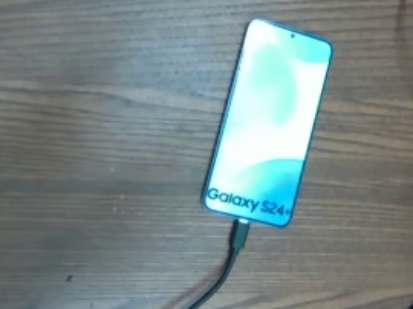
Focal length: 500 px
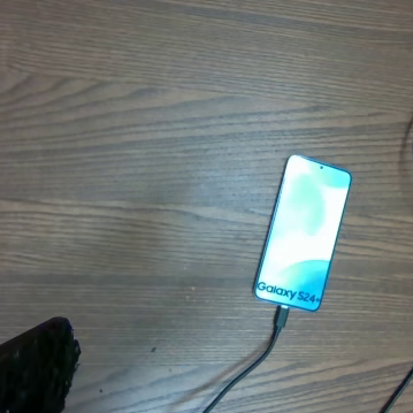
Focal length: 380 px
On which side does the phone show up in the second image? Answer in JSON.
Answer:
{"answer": "right"}
